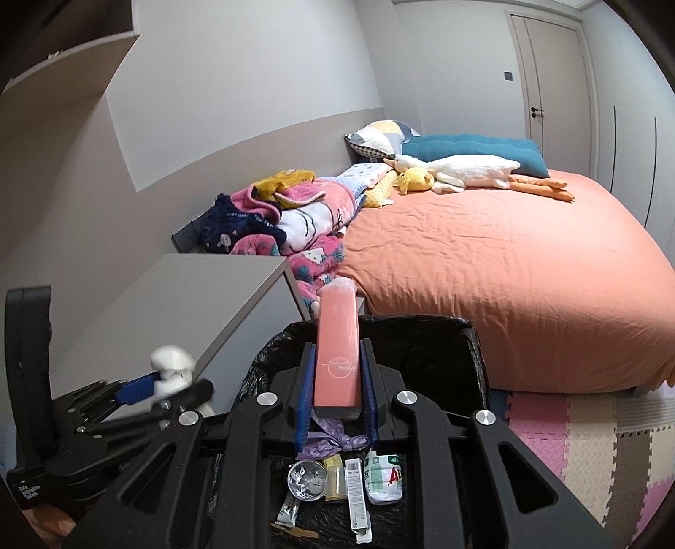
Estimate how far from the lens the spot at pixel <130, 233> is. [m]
~0.552 m
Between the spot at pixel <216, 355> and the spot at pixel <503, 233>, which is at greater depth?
the spot at pixel <503, 233>
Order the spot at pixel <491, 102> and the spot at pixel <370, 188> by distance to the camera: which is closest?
the spot at pixel <370, 188>
